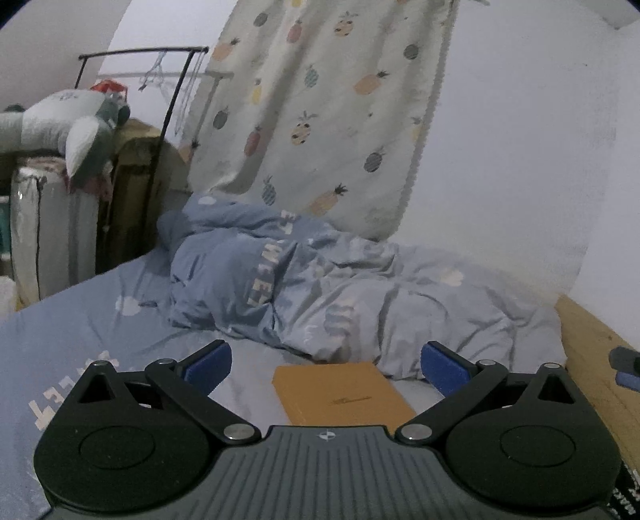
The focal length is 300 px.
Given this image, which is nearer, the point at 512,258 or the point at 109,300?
the point at 109,300

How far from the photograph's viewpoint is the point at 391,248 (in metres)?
1.254

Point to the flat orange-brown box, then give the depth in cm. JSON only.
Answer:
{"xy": [344, 394], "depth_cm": 66.6}

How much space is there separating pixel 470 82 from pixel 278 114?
90.7cm

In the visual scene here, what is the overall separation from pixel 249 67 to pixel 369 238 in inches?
40.26

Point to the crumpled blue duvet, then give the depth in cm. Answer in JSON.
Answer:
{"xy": [320, 296], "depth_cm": 90.1}

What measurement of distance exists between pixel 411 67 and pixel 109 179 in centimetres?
137.9

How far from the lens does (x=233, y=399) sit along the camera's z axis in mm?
587

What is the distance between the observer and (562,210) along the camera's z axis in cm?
112.5

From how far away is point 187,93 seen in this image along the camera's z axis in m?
1.182

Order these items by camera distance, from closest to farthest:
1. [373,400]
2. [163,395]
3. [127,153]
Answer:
[163,395]
[373,400]
[127,153]

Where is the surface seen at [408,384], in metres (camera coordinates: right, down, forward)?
(0.242, 0.334, 0.860)

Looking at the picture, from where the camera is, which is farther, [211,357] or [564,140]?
[564,140]

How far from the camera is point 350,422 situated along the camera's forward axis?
0.585 metres

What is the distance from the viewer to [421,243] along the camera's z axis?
50.60 inches

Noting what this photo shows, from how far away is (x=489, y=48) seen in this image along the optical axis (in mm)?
965

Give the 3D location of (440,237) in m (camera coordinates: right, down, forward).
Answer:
(0.492, -0.172, 1.260)

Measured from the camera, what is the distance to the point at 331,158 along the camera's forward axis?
1.233m

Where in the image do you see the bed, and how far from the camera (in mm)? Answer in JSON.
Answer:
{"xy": [80, 320], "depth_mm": 573}

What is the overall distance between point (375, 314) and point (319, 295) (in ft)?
0.581
